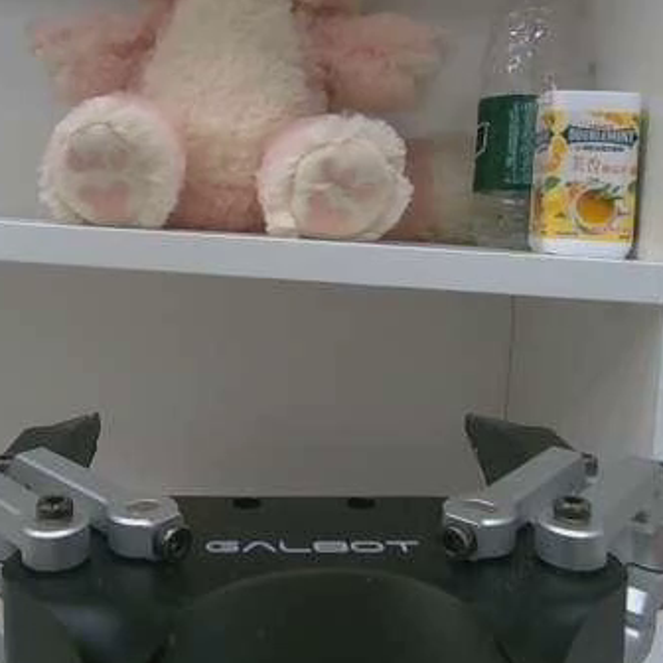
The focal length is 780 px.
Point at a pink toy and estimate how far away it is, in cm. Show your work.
Pixel: (231, 99)
Edge pixels: (72, 23), (435, 38)
Apparent span = √((435 - 72)² + (38 - 23)²) = 363 px
Physical span ≈ 21.8 cm
Distance = focal length × physical span / apparent span = 780 × 21.8 / 363 = 46.8 cm
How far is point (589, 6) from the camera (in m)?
0.452
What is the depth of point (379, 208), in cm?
37.5
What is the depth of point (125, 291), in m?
0.598
